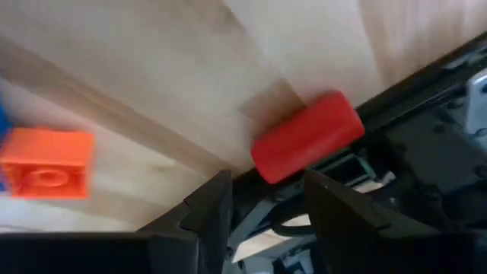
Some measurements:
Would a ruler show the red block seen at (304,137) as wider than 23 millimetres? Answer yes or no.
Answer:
yes
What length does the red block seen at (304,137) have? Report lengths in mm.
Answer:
63
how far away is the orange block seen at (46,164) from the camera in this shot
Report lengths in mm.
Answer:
108
